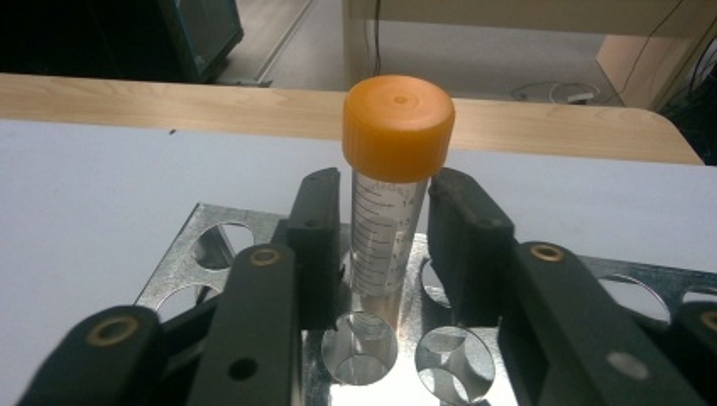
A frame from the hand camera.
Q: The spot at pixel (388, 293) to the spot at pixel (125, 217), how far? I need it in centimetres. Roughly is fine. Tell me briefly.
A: Close to 20 centimeters.
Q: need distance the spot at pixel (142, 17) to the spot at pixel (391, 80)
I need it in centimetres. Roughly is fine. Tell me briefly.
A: Approximately 143 centimeters.
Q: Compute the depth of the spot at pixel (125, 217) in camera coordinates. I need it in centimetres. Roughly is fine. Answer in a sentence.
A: It's roughly 22 centimeters from the lens.
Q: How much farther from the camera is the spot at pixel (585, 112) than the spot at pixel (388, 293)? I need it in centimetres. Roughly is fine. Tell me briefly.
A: Just about 24 centimeters.
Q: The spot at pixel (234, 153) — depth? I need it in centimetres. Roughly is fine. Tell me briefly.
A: About 26 centimeters.
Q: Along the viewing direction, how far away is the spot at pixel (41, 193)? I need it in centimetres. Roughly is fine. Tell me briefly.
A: Roughly 24 centimeters from the viewpoint.
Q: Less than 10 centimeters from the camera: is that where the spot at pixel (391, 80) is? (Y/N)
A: Y.
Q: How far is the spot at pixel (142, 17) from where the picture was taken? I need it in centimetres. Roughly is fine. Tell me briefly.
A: Estimated at 117 centimeters.
